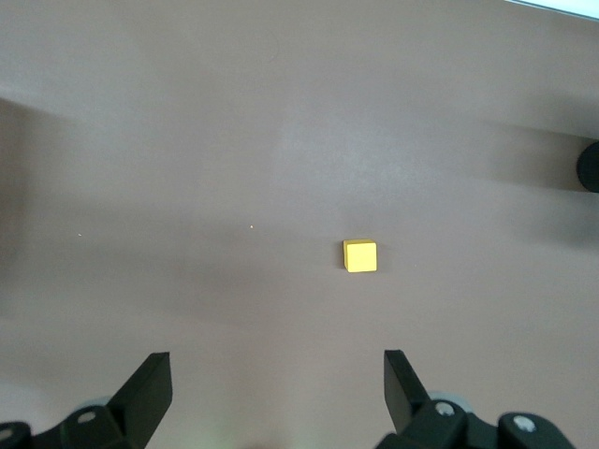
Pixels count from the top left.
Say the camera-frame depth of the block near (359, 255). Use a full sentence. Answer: The estimated depth of the block near (359, 255) from the camera is 624 mm.
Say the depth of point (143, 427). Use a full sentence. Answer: The estimated depth of point (143, 427) from the camera is 125 mm.
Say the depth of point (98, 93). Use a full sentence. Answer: The estimated depth of point (98, 93) from the camera is 629 mm.
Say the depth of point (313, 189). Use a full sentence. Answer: The estimated depth of point (313, 189) from the camera is 652 mm.
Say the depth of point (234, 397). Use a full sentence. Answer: The estimated depth of point (234, 397) from the camera is 699 mm.
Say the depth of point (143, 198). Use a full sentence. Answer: The estimated depth of point (143, 198) from the camera is 652 mm.
